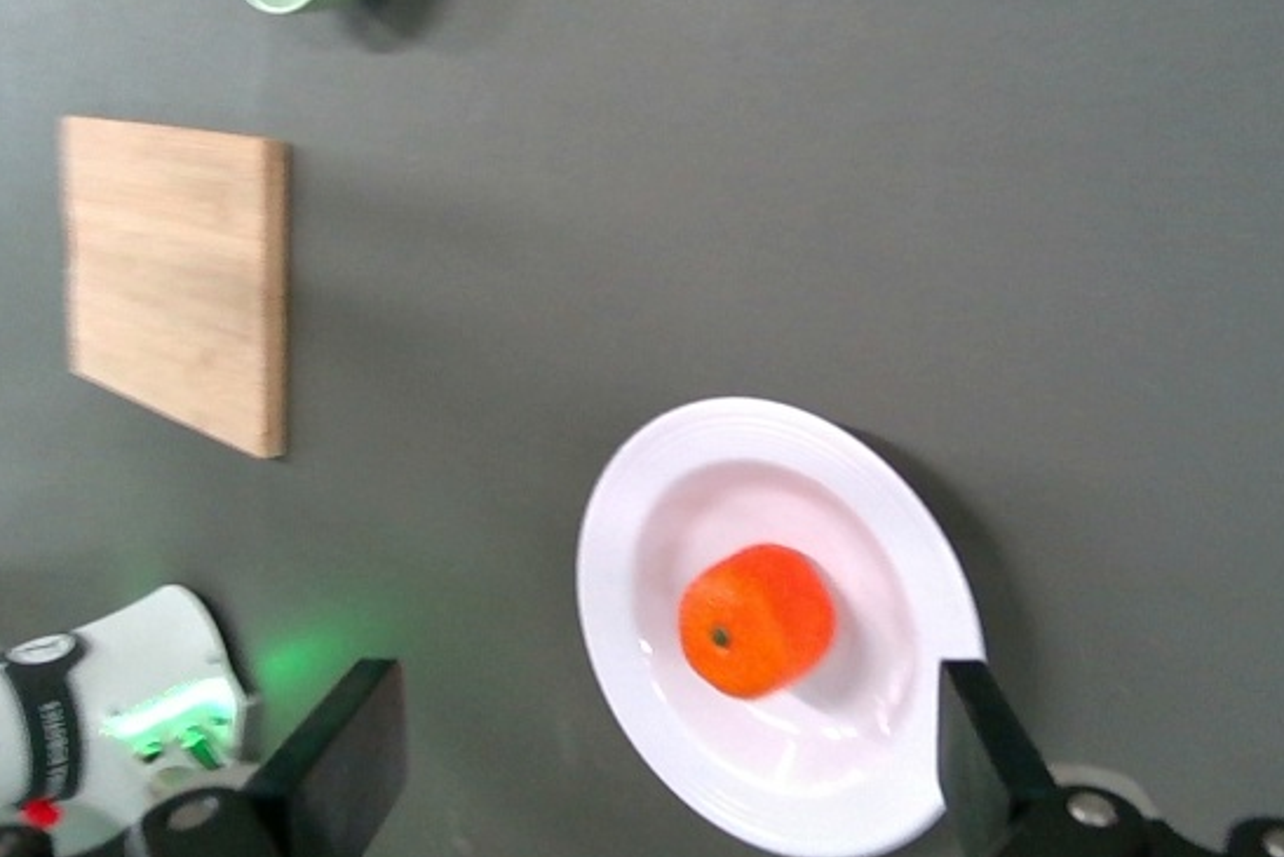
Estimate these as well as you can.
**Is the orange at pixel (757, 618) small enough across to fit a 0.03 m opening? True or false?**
False.

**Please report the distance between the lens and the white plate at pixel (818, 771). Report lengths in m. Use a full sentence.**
The white plate at pixel (818, 771) has a depth from the camera of 0.422 m.

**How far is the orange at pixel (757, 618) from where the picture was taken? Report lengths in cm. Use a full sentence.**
The distance between the lens and the orange at pixel (757, 618) is 39.2 cm.

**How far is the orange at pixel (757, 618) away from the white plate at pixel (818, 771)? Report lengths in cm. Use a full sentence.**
The estimated distance from the white plate at pixel (818, 771) to the orange at pixel (757, 618) is 9.1 cm.

